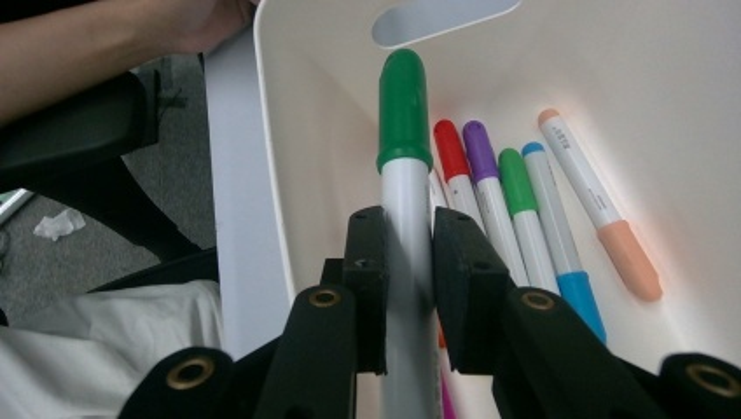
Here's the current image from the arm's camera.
Q: Check the length of the orange cap located at (637,271). I need it in centimetres.
A: 4.7cm
Q: What's the z-distance of the white bin located at (628,63) from the camera? I need it in centimetres.
A: 20.5cm
Q: The blue-capped marker located at (572,278) is how far from the camera? I need it in centimetres.
A: 21.2cm
